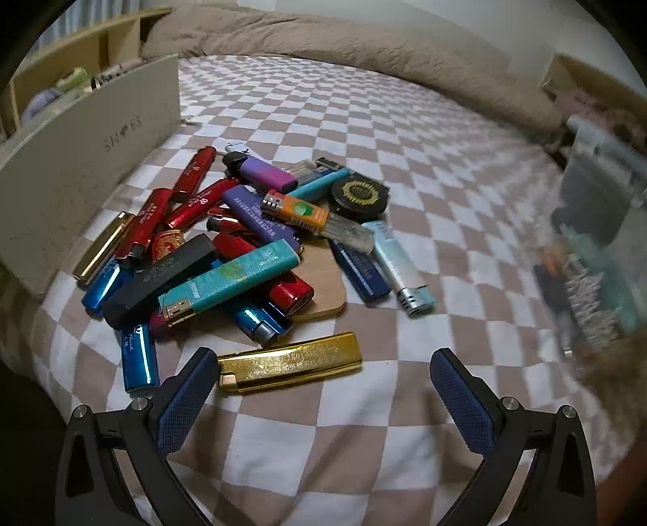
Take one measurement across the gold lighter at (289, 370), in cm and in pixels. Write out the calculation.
Actual size ≈ 2.0 cm
Edge pixels: (285, 346), (292, 385)
Size in the image = sqrt((292 - 285)^2 + (385 - 346)^2) = 40 px
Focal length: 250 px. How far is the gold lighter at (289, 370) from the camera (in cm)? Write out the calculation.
Distance = focal length * actual size / size in the image = 250 * 2.0 / 40 = 12.5 cm
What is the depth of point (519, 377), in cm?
13.5
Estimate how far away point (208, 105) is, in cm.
31.3
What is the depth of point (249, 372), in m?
0.112
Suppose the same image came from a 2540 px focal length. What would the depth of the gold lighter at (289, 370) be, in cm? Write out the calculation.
Distance = focal length * actual size / size in the image = 2540 * 2.0 / 40 = 127.0 cm
